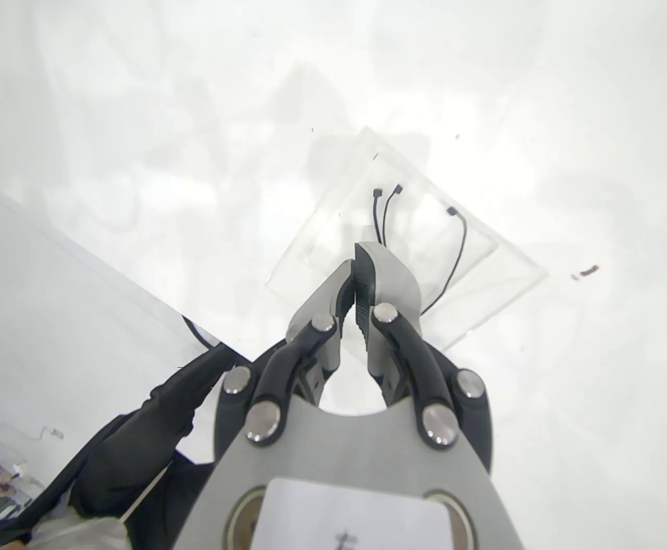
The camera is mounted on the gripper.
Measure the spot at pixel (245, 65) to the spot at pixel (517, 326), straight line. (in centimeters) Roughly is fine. 22 cm.
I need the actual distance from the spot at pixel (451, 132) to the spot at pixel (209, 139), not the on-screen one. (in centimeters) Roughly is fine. 15 cm.
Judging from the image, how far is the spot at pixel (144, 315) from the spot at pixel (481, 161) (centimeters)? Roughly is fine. 173 cm.
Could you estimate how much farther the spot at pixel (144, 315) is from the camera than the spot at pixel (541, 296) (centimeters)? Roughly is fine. 116 cm.
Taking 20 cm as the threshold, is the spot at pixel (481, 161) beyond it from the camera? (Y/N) N.
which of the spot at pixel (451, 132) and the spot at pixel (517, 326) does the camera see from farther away The spot at pixel (517, 326).
